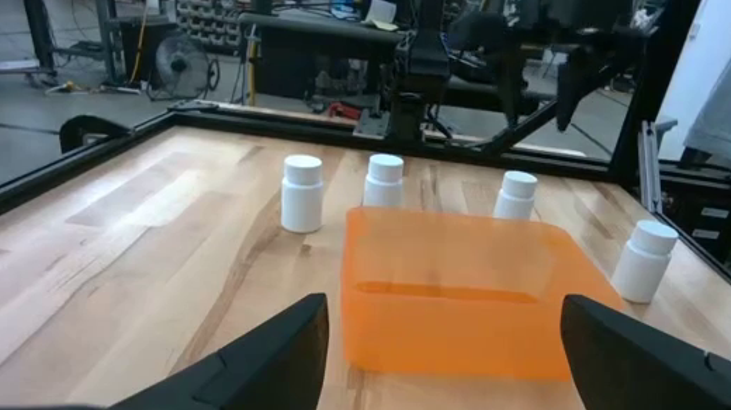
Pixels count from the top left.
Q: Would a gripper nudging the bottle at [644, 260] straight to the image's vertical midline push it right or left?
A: left
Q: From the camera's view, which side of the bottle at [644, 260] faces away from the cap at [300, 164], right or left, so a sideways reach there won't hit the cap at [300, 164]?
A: right
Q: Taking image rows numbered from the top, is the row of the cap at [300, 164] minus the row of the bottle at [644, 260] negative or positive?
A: negative
